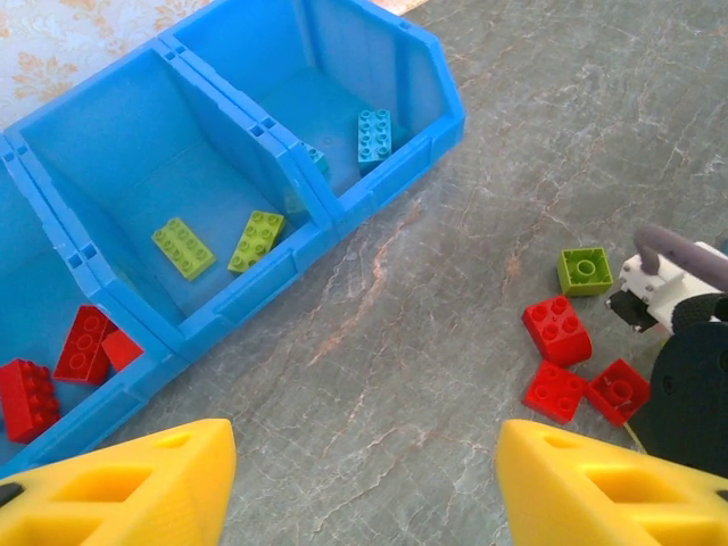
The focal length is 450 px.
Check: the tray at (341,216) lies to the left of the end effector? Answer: yep
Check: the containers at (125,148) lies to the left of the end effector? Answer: yep
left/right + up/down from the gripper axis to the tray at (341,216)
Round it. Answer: left 2 centimeters; down 4 centimeters
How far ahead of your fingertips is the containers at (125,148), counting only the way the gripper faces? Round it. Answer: around 37 centimeters
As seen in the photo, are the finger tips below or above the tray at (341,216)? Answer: below
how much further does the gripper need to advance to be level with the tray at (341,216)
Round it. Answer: around 27 centimeters
